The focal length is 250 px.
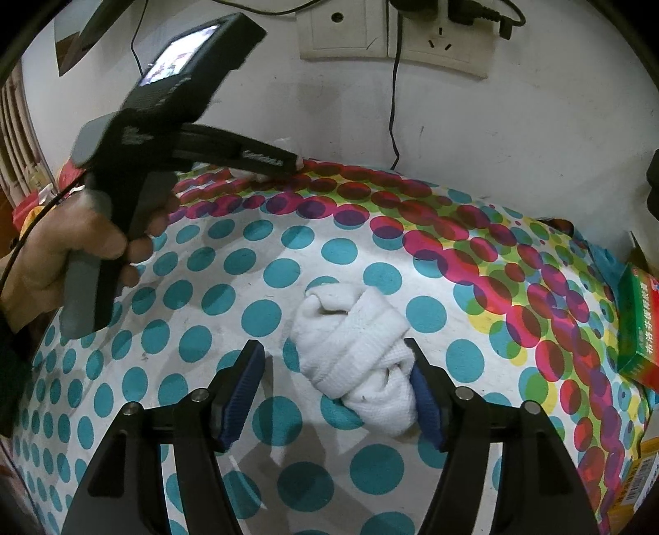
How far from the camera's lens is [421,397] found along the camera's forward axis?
0.081 m

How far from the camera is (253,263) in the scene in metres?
0.166

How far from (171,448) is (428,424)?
0.402ft

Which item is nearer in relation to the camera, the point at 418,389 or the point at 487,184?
the point at 418,389

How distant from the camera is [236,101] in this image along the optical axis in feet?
0.762

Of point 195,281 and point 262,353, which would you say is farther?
point 195,281

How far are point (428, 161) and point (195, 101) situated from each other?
203mm

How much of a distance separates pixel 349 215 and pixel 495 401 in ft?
0.527

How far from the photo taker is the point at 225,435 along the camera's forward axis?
60mm

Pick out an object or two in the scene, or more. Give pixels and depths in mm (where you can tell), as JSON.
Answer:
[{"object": "black cable", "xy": [393, 105]}, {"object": "rolled white towel", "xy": [358, 362], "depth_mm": 88}, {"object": "green box", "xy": [638, 329]}]

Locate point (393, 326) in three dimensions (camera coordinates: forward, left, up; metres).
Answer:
(0.092, -0.024, -0.018)

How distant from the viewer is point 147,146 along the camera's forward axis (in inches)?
3.07

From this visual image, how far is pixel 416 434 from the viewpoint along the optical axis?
0.309 feet

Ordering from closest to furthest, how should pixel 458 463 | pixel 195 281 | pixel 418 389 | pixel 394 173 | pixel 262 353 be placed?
pixel 458 463
pixel 418 389
pixel 262 353
pixel 195 281
pixel 394 173

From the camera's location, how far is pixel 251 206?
8.17 inches

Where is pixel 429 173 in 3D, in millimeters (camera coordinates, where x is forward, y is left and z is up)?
(218, -98, 104)

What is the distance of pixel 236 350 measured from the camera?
0.126m

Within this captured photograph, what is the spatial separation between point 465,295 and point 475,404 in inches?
3.47
